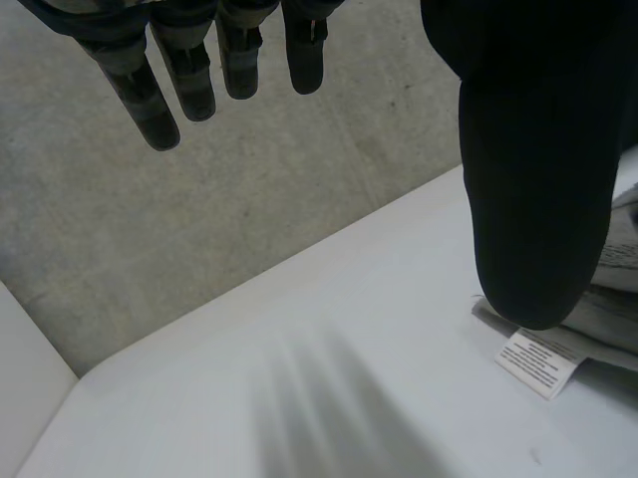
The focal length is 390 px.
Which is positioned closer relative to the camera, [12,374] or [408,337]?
[408,337]

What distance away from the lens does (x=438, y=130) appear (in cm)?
70.4

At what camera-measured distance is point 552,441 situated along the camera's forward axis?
0.186m

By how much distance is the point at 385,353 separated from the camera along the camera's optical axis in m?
0.310

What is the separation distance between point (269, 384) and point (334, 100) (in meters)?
0.478

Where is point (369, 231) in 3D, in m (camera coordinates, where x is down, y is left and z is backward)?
(-0.017, -0.076, -0.607)

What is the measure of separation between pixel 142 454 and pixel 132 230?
0.365m

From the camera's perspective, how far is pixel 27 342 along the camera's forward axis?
55.0 cm

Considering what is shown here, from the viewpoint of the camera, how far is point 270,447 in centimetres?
27.3

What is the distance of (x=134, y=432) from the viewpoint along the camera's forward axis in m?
0.379

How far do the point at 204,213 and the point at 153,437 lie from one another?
0.357 m

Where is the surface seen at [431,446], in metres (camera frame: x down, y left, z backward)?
(0.113, -0.061, -0.214)

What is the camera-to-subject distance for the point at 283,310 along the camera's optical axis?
1.572ft

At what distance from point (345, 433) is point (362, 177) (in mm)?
496

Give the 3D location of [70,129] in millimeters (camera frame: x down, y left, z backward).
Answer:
(-163, 362, -563)

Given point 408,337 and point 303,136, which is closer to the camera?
point 408,337

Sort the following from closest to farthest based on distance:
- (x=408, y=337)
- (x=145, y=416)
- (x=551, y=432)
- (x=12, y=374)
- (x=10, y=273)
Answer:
(x=551, y=432)
(x=408, y=337)
(x=145, y=416)
(x=12, y=374)
(x=10, y=273)

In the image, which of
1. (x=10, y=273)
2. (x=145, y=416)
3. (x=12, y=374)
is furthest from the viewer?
(x=10, y=273)

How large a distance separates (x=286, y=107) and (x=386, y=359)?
46.5 cm

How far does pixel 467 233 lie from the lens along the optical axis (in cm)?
43.7

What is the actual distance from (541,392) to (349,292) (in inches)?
9.77

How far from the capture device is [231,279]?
2.164 feet

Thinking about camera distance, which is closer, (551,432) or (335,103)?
(551,432)
